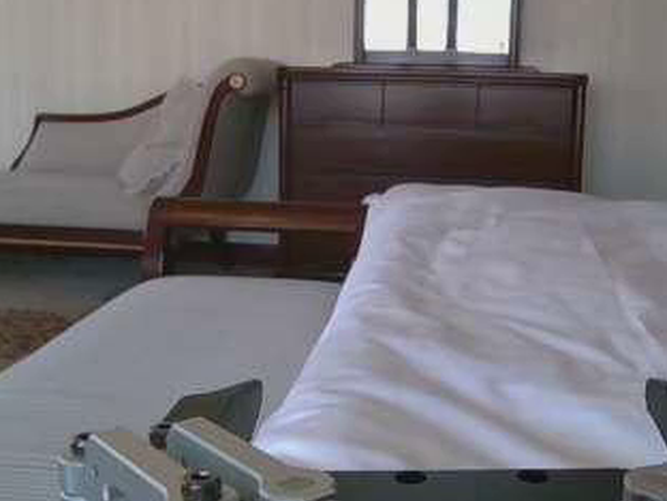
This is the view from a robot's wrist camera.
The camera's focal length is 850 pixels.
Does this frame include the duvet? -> yes
